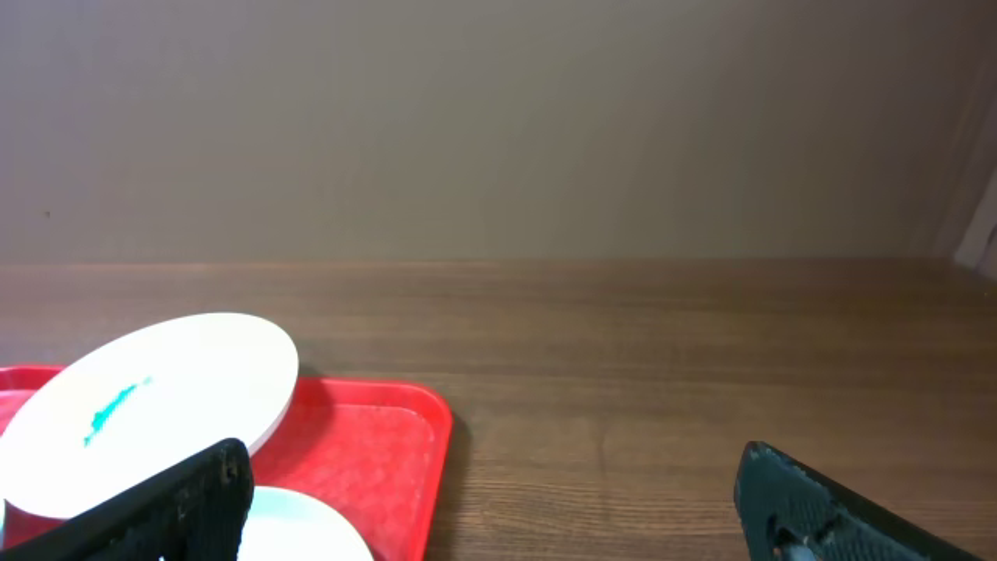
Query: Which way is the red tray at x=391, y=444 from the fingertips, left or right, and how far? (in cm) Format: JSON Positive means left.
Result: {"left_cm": 7.1}
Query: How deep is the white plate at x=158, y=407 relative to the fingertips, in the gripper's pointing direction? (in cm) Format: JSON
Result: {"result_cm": 23.1}
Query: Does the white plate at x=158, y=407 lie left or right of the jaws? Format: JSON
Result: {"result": "left"}
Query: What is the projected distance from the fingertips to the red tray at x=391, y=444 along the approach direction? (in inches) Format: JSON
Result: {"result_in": 7.7}
